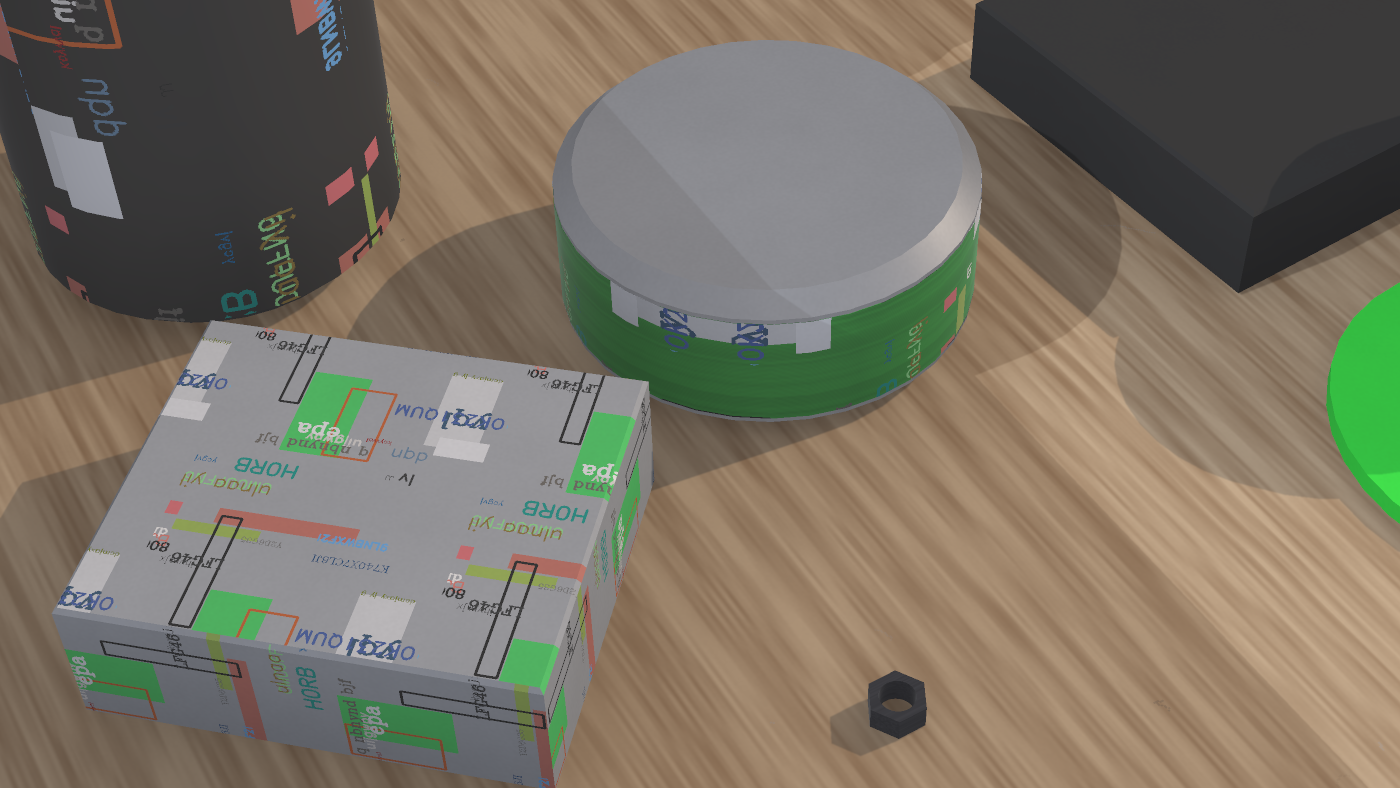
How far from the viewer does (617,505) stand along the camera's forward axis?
0.395 metres

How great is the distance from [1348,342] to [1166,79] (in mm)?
71

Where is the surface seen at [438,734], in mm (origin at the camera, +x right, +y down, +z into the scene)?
(-44, 57, 373)

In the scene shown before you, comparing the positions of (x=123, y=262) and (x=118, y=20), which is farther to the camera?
(x=123, y=262)

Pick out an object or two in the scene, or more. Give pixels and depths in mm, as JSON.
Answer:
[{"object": "box", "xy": [366, 552], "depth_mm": 379}]

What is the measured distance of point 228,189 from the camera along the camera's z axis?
43.2cm

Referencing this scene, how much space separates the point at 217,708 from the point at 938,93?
0.733 feet

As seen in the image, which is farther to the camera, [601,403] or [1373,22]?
[1373,22]

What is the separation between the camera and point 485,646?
36.5 centimetres

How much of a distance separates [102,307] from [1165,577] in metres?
0.219

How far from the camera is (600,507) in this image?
385 mm

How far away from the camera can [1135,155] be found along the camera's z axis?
1.541 feet

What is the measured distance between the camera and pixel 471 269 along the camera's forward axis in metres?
0.471

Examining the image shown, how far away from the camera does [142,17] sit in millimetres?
400

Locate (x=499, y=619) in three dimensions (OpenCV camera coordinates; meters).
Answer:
(-0.033, 0.037, 0.368)

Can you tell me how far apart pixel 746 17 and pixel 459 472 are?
18.2cm

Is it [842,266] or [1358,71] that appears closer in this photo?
[842,266]

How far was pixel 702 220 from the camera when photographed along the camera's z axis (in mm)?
427
